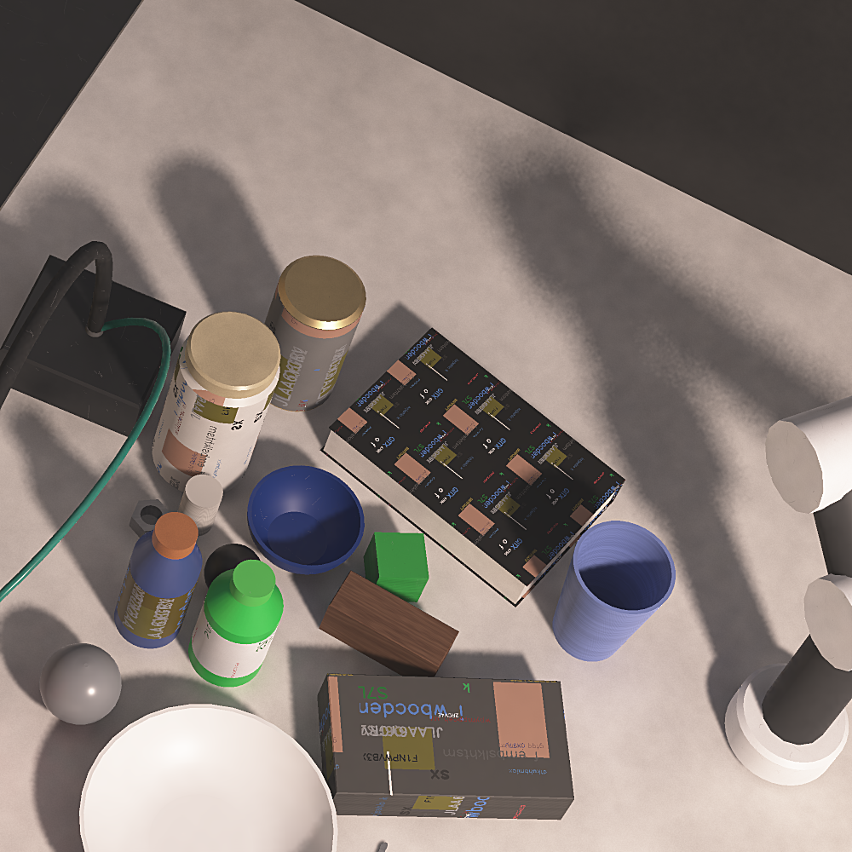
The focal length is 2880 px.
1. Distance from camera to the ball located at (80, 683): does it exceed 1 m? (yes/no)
yes
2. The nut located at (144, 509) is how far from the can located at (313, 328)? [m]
0.18 m
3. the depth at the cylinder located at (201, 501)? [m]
2.08 m
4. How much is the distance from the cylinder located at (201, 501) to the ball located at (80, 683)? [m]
0.18 m
